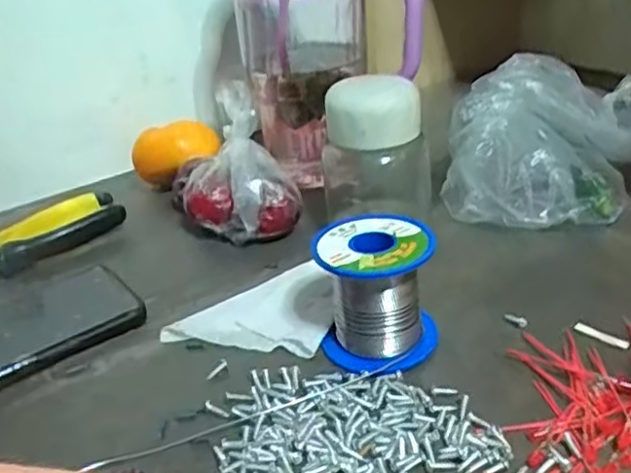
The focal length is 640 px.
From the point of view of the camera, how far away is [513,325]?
36.8 cm

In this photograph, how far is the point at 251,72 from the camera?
20.93 inches

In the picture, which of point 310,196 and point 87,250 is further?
point 310,196

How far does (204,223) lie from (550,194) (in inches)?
10.00

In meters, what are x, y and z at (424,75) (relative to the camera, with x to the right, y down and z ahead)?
(0.131, -0.195, 0.768)

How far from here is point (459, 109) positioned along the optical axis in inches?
19.49

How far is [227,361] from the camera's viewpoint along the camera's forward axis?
360mm

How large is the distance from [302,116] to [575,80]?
0.227m

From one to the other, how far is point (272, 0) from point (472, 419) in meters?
0.348

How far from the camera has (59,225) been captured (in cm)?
47.3

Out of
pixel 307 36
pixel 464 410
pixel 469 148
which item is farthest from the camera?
pixel 307 36

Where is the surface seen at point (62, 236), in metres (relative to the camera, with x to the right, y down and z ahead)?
(-0.183, 0.000, 0.471)

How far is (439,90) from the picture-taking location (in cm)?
81.9

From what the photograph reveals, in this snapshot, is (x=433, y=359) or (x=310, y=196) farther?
(x=310, y=196)

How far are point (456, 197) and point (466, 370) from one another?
0.580 feet

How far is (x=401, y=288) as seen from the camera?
32.8cm

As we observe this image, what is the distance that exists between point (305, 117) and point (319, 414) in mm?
304

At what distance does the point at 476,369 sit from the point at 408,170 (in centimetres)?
15.9

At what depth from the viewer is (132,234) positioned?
49.8 centimetres

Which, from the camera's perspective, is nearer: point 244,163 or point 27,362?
point 27,362

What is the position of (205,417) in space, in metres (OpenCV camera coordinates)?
(-0.055, 0.090, 0.321)

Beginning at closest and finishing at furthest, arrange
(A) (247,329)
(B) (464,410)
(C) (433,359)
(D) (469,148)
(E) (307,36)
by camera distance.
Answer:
(B) (464,410)
(C) (433,359)
(A) (247,329)
(D) (469,148)
(E) (307,36)

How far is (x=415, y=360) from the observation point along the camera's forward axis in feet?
1.120
